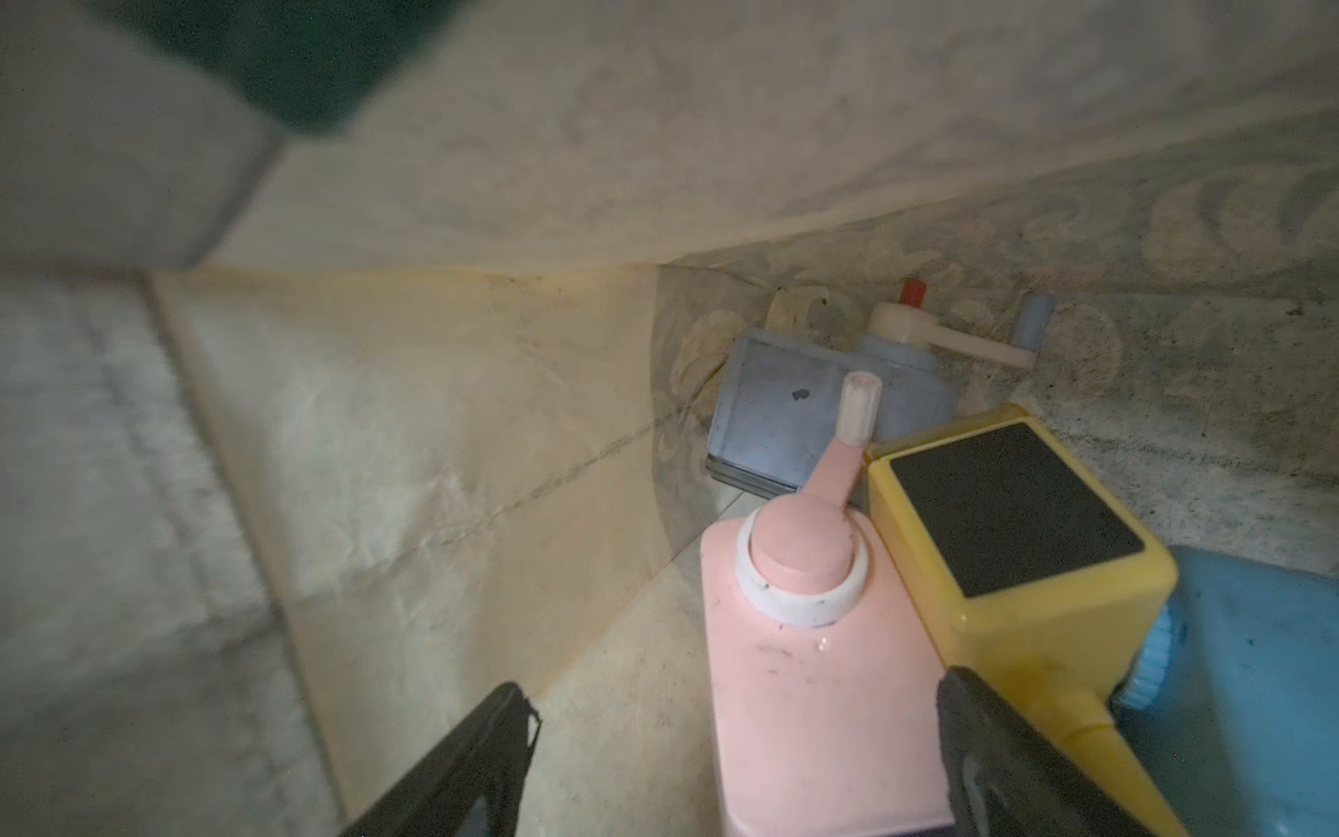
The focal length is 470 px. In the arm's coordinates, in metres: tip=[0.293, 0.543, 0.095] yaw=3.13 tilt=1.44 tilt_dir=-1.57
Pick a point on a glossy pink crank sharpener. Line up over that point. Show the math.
Glossy pink crank sharpener: pixel (825, 664)
Going straight down, the gripper lands at: (711, 757)
Error right in the picture ≈ 0.031 m
Error up in the picture ≈ 0.018 m
Picture right, in the arm's axes = (cos(yaw), sin(yaw)) = (cos(3.13), sin(3.13)) = (-1.000, 0.012)
Picture up, in the arm's axes = (-sin(yaw), cos(yaw)) = (-0.012, -1.000)
Move = error right × picture right + error up × picture up = 0.031 × (-1.000, 0.012) + 0.018 × (-0.012, -1.000) = (-0.031, -0.018) m
Target = tip + move = (0.293, 0.543) + (-0.031, -0.018) = (0.262, 0.525) m
Length of the move = √((-0.031)² + (-0.018)²) = 0.036 m
Lined up before moving (within 0.02 m)? 0.036 ≥ 0.02, so no
